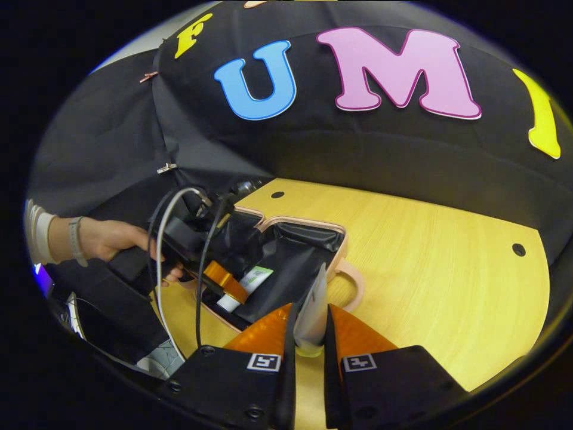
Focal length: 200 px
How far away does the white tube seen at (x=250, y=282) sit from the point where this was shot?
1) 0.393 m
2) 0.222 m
1)
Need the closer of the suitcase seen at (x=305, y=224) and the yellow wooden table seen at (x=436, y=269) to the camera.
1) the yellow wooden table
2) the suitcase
1)
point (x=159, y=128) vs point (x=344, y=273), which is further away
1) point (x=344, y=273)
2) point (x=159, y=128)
2)
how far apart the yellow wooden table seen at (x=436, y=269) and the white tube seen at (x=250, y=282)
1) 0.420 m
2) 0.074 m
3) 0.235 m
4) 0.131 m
1)
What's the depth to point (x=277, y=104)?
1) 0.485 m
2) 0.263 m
1)
